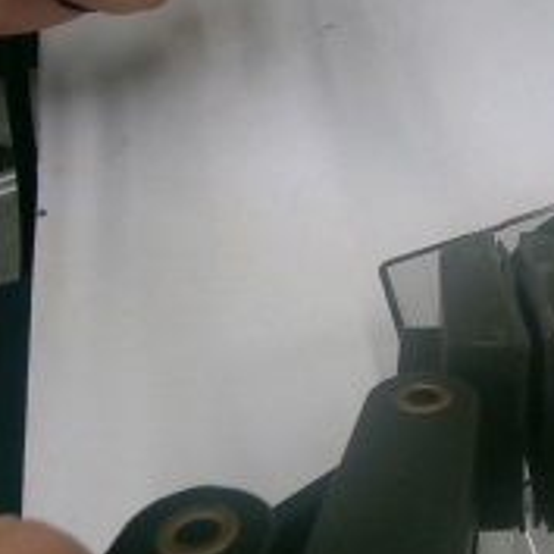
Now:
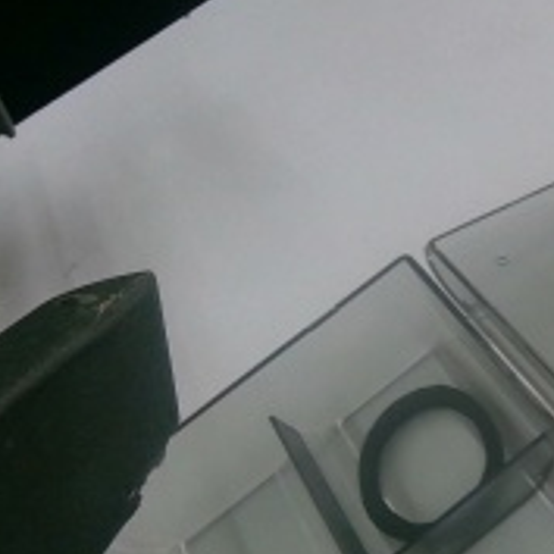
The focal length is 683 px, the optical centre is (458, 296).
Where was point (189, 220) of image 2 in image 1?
[467, 20]
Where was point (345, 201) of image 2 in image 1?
out of view
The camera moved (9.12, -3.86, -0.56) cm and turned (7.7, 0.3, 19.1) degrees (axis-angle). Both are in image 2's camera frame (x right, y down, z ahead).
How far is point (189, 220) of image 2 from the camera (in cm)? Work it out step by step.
Match in image 1: (467, 20)
Lens distortion: small
Corrected for the turn = (467, 20) rotated by (-7.7, -0.3, -19.1) degrees = (391, 132)
Disparity in x = 391 - 189 = 202 px
Pixels from centre = 391 - 458 = -67 px
Depth = (focal length * move right - pixels from centre * move ahead) / disparity = (683 * 9.12 - (-67) * (-0.56)) / 202 = (6228.96 - 37.52) / 202 = 6191.44 / 202 = 30.7 cm
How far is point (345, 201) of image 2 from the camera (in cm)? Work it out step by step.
Match in image 1: out of view, so can't triangulate
Depth by eye ~ 28.0 cm
